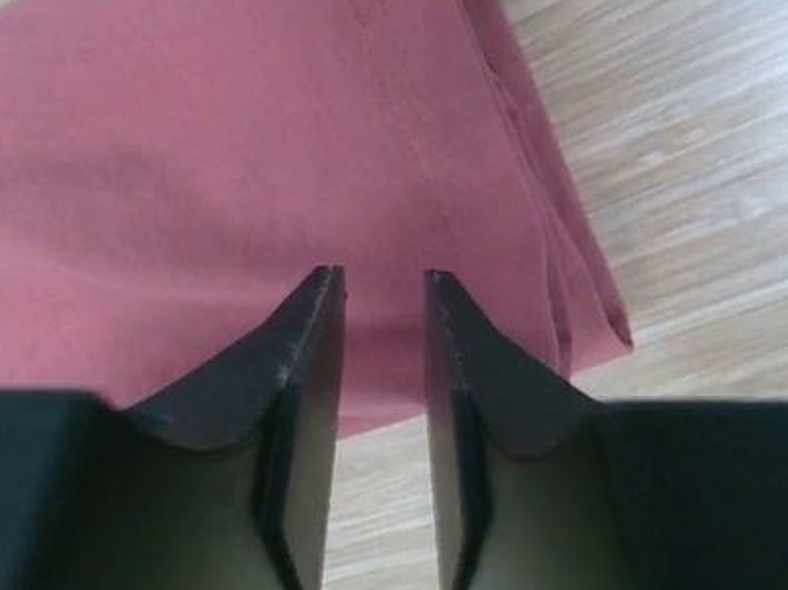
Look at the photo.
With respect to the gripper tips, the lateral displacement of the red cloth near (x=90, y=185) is 87 millimetres to the left.
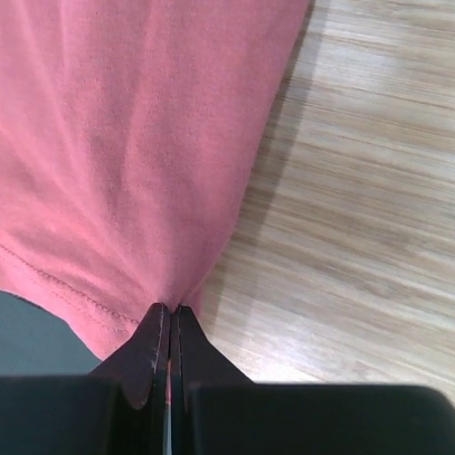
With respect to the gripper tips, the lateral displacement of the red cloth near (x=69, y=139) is 33 millimetres to the left.
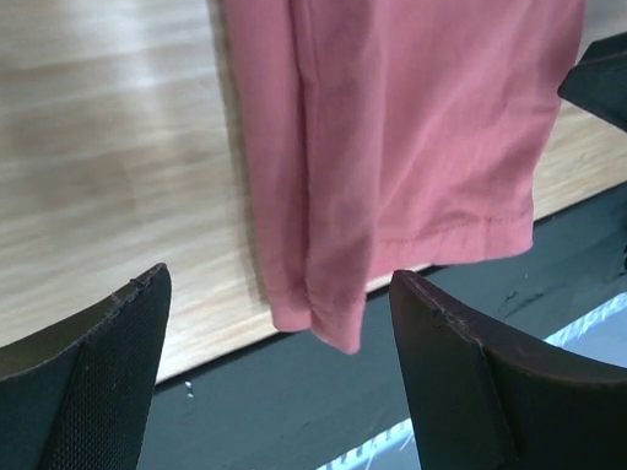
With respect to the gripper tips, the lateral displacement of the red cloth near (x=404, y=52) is 46 millimetres to the right.
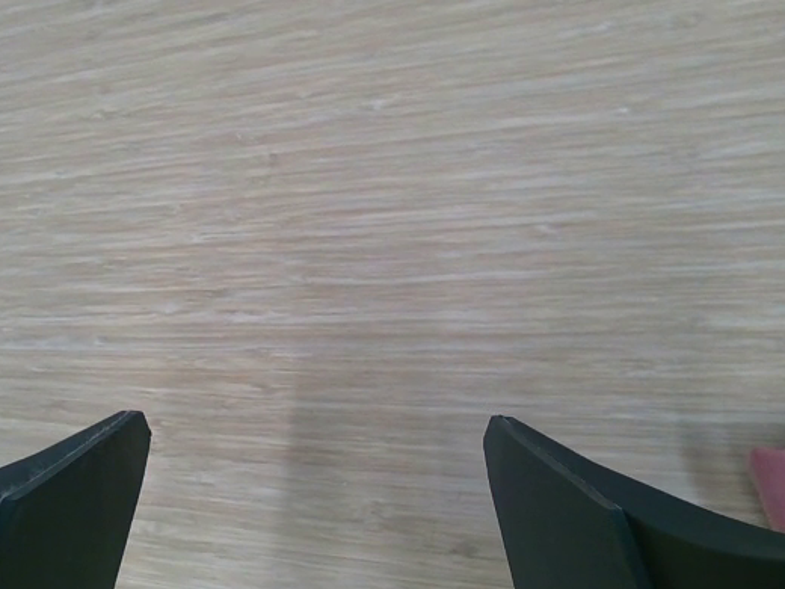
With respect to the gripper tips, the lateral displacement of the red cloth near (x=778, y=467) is 134 millimetres to the right.
